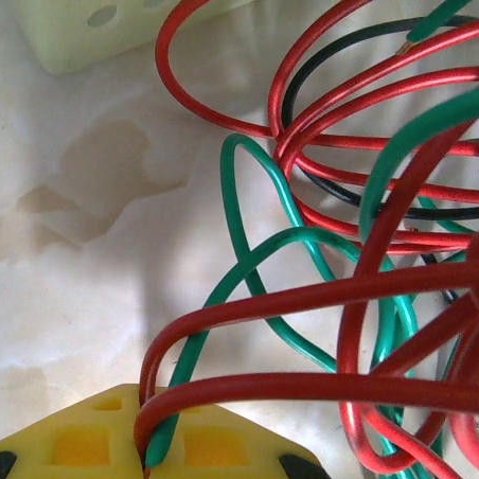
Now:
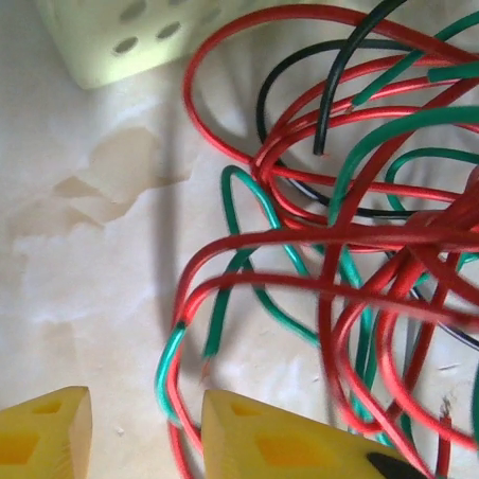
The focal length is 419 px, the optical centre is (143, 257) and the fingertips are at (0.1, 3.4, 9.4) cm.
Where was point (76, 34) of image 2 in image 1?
[40, 5]
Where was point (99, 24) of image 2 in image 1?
out of view
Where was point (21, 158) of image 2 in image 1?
out of view
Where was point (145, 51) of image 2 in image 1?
[128, 24]
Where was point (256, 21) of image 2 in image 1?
out of view
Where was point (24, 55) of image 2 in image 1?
out of view
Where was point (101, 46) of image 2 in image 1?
[71, 18]
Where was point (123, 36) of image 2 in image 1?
[98, 5]
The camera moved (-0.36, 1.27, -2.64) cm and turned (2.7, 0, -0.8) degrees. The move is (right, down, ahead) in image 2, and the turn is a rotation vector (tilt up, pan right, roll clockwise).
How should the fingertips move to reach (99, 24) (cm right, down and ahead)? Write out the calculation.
Same point in image 1: out of view, so can't triangulate
Depth by eye ≈ 10.8 cm
Right of the camera = (x - centre x) × depth / focal length = (99 - 143) × 10.8 / 419 = -1.1 cm
Down from the camera = (y - centre y) × depth / focal length = (24 - 257) × 10.8 / 419 = -6.0 cm
Offset = (right, down, depth) - fingertips = (-1.1, -6.0, 10.8) - (0.1, 3.4, 9.4) = (-1.2, -9.4, 1.4) cm
Between the fingers? no
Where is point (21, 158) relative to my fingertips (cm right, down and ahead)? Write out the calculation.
Same point in image 1: out of view, so can't triangulate
Depth by eye ≈ 13.8 cm
Right of the camera = (x - centre x) × depth / focal length = (21 - 143) × 13.8 / 419 = -4.0 cm
Down from the camera = (y - centre y) × depth / focal length = (158 - 257) × 13.8 / 419 = -3.3 cm
Offset = (right, down, depth) - fingertips = (-4.0, -3.3, 13.8) - (0.1, 3.4, 9.4) = (-4.1, -6.7, 4.4) cm
Between the fingers? no
